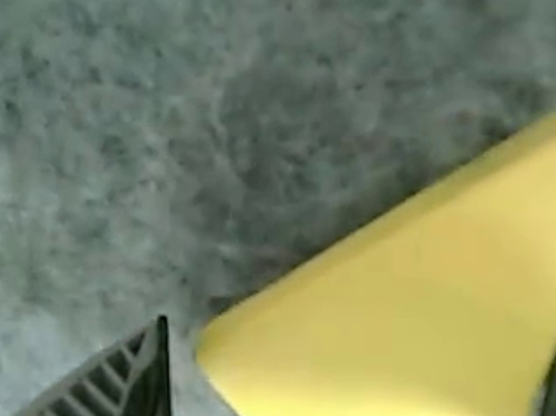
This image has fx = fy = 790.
Operator: For the log: distance between the spot at pixel 112,180 and the spot at pixel 426,301? Measure in cm.
Robot: 5.6
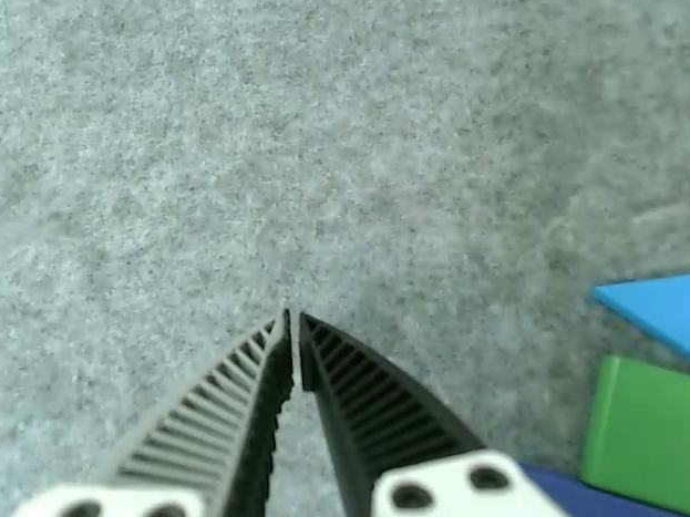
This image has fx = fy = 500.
Operator: For the log: distance between the spot at pixel 601,299 and the spot at pixel 448,434? Measure in cm.
Robot: 8.5
